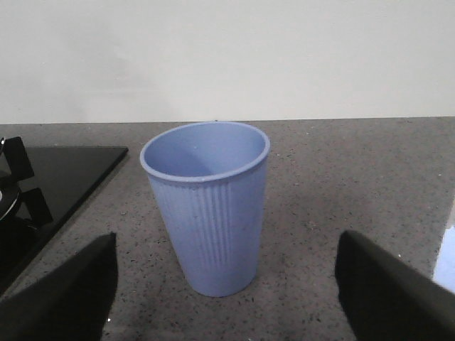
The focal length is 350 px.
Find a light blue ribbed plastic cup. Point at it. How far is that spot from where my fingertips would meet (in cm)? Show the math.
Where the fingertips would meet: pixel (232, 257), depth ≈ 11.7 cm
Light blue ribbed plastic cup: pixel (204, 167), depth ≈ 26.6 cm
Forward = object depth − fingertip depth = 26.6 − 11.7 = 14.9 cm
Right of the fingertips ≈ -2.0 cm
Down from the fingertips ≈ -2.9 cm
Total distance = √(forward² + right² + down²) = √(14.9² + (-2.0)² + (-2.9)²) = 15.3 cm
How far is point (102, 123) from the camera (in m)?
0.567
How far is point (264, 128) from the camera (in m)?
0.501
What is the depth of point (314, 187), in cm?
36.2
